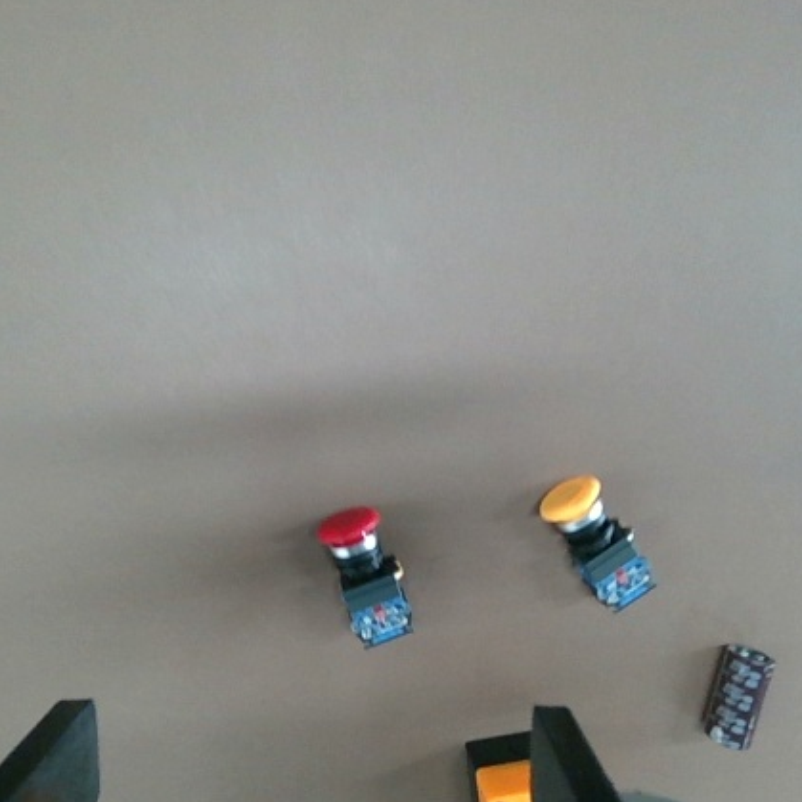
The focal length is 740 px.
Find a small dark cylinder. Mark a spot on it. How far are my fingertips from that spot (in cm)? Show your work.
Where the fingertips would meet: at (321, 724), depth ≈ 16.4 cm
Small dark cylinder: at (739, 695), depth ≈ 47.5 cm
Forward = object depth − fingertip depth = 47.5 − 16.4 = 31.1 cm
Right of the fingertips ≈ 24.9 cm
Down from the fingertips ≈ 9.6 cm
Straight-line distance = √(forward² + right² + down²) = √(31.1² + 24.9² + 9.6²) = 41.0 cm
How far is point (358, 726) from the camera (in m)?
0.481
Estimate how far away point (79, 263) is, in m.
0.416
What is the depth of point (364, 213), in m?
0.425
